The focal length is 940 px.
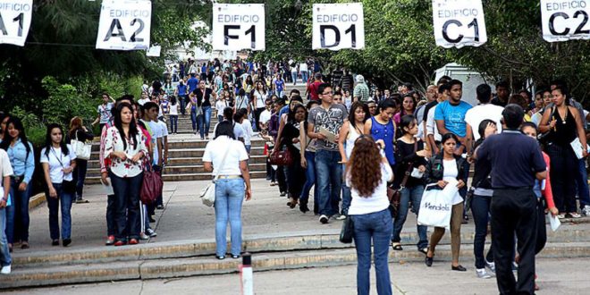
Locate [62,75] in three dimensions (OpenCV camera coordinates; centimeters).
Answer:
(-359, -111, 1454)

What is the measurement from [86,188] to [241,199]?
37.4 ft

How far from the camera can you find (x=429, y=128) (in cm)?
1352

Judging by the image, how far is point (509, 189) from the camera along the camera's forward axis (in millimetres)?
9008

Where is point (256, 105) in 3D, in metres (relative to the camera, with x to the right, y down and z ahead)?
(-1.29, -1.40, 31.17)

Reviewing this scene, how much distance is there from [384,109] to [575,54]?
7.69m

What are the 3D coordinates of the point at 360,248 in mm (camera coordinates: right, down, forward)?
(630, 973, 9047)

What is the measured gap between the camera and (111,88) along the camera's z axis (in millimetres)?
32000

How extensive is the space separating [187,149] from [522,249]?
17209 millimetres

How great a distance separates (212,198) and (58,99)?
1161cm

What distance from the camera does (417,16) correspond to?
64.0ft

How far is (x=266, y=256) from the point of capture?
39.8ft

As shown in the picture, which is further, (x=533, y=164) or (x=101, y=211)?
(x=101, y=211)

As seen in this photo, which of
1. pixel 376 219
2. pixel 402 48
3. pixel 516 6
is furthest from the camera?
pixel 402 48

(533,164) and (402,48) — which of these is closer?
(533,164)

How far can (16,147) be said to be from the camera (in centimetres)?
1241

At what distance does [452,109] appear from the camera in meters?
12.8

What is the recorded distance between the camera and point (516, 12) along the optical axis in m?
14.8

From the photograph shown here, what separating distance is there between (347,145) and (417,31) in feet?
46.2

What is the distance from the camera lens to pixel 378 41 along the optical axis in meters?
36.2

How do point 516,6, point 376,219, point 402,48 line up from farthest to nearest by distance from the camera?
point 402,48 → point 516,6 → point 376,219

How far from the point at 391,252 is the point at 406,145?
4.55 feet
